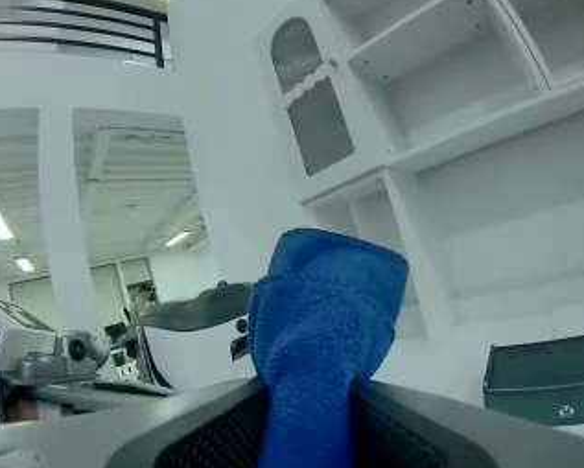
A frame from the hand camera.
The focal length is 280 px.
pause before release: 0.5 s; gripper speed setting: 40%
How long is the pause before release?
0.5 s
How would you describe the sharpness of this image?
The image is somewhat soft and grainy, with little fine detail in the background.
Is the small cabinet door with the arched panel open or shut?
It looks shut
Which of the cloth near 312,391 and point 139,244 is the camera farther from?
point 139,244
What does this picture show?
A gripper holds a blue cloth in front of white shelving, with a bright room and other equipment in the background.
